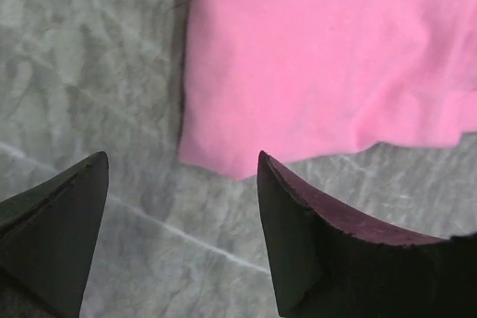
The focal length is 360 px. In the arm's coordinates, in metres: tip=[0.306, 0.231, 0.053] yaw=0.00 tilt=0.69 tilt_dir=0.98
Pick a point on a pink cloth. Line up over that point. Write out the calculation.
Pink cloth: at (335, 29)
Going straight down, the gripper lands at: (149, 129)
Gap right in the image ≈ 0.101 m
Gap up in the image ≈ 0.049 m
Image right, in the arm's axes = (cos(yaw), sin(yaw)) = (cos(0.00), sin(0.00)) = (1.000, 0.000)
Image up, in the arm's axes = (-sin(yaw), cos(yaw)) = (0.000, 1.000)
Move = gap right × image right + gap up × image up = 0.101 × (1.000, 0.000) + 0.049 × (0.000, 1.000) = (0.101, 0.049) m
New position = tip + move = (0.306, 0.231) + (0.101, 0.049) = (0.407, 0.280) m
Length of the move = √(0.101² + 0.049²) = 0.112 m
Already lined up (within 0.02 m)? 0.112 ≥ 0.02, so no
